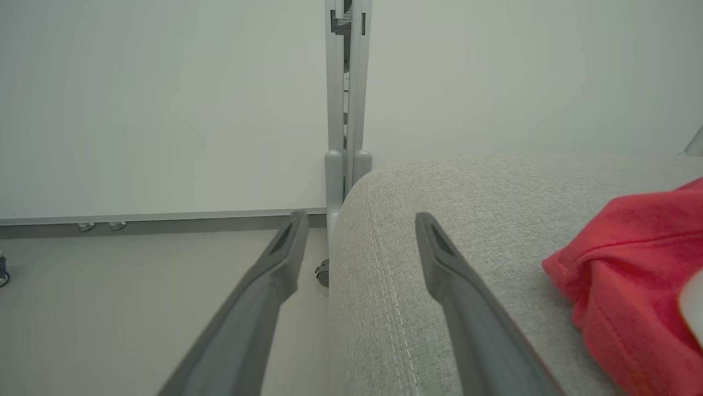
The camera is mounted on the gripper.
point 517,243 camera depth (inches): 7.4
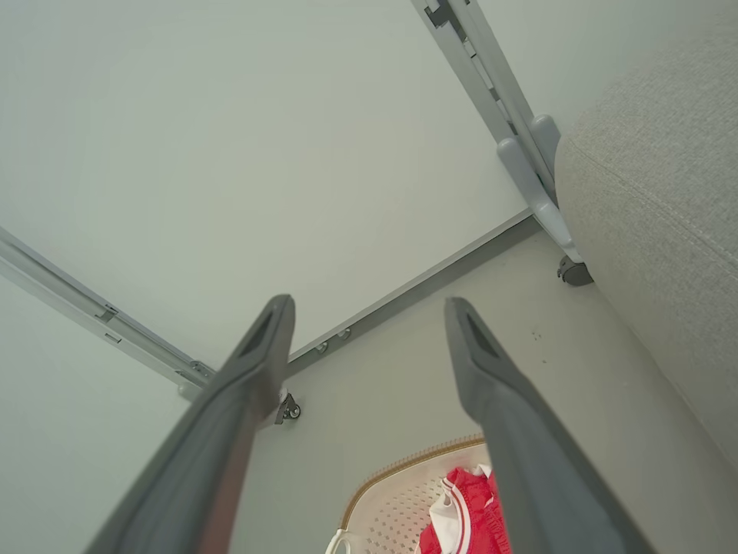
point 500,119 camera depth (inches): 27.3
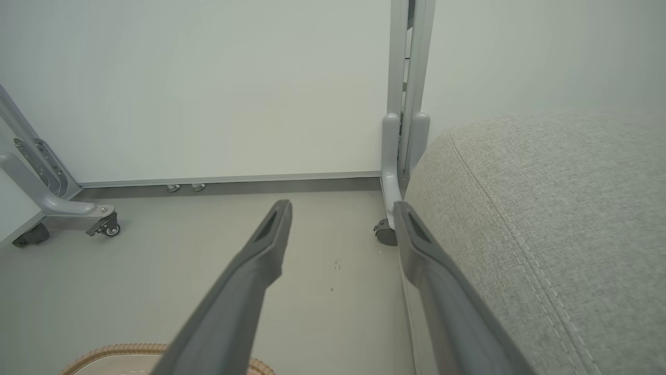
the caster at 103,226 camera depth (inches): 25.3
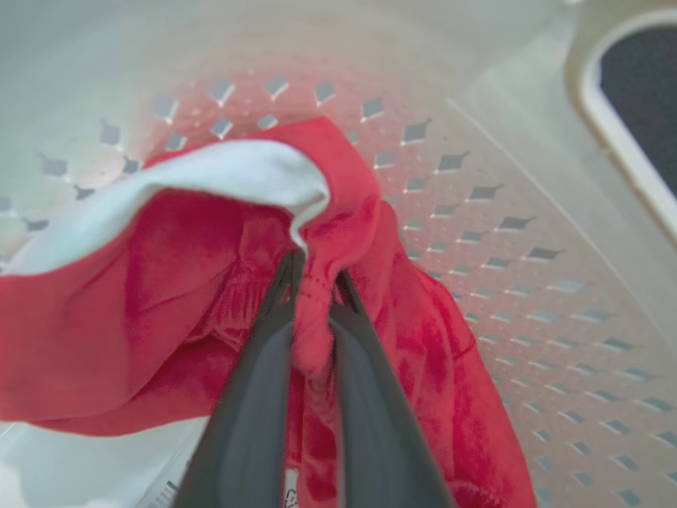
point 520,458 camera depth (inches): 5.9
